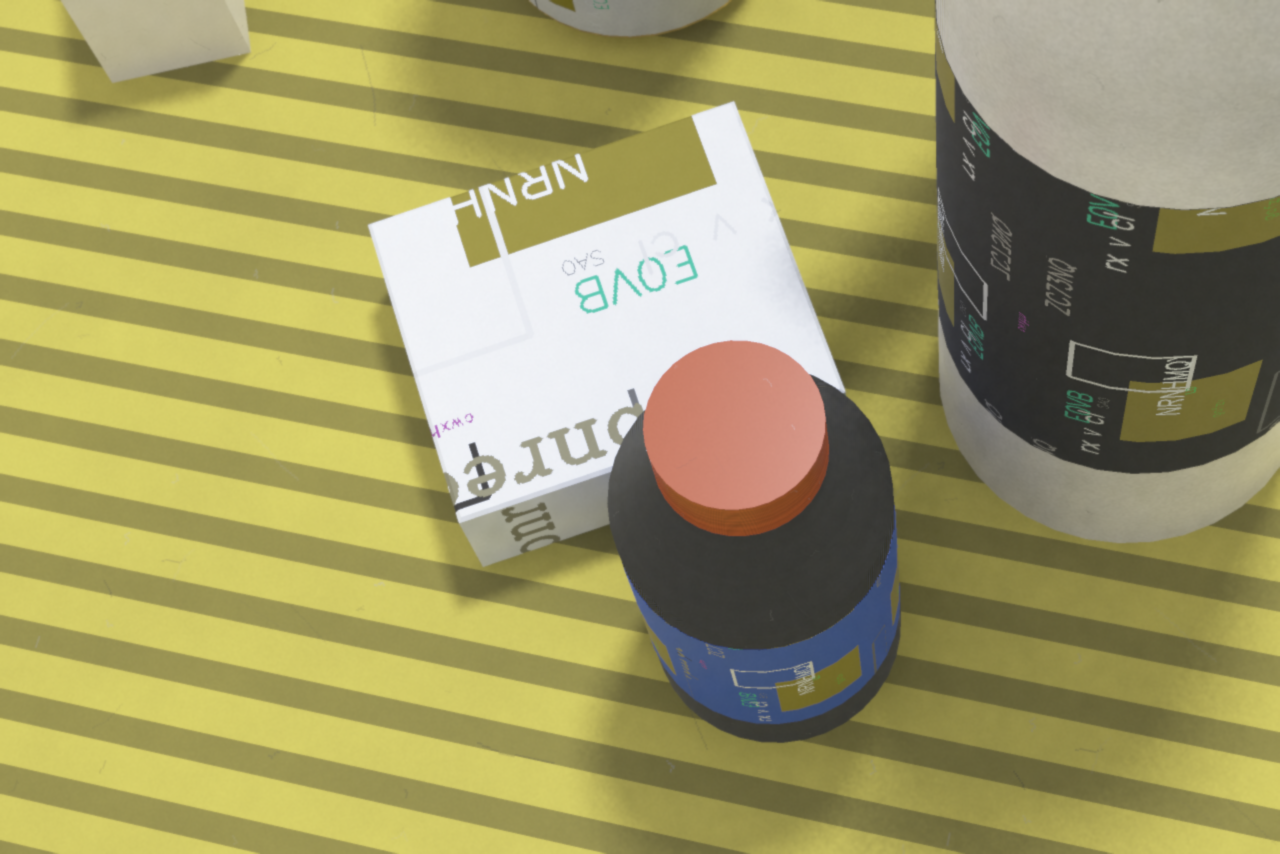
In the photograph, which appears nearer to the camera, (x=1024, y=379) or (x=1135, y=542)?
(x=1024, y=379)

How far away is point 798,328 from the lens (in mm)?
495

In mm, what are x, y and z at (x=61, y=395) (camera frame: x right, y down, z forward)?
(-128, -7, 541)

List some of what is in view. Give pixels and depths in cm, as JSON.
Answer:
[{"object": "bottle", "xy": [760, 542], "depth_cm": 41.0}]

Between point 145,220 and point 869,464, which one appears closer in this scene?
point 869,464

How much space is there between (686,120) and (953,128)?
0.132 meters

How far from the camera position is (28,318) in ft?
1.802

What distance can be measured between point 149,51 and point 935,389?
0.196 m

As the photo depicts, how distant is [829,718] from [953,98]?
5.91 inches

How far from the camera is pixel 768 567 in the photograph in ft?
1.358

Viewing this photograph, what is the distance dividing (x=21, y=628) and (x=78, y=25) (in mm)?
135

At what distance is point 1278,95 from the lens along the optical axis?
332 mm

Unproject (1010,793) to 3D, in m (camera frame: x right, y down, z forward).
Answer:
(0.073, 0.072, 0.483)

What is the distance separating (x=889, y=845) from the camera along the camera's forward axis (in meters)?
0.482

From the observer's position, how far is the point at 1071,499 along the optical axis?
48.3cm

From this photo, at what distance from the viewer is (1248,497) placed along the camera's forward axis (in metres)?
0.498

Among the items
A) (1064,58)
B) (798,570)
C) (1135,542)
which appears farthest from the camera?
(1135,542)

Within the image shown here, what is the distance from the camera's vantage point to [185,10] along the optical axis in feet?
1.800
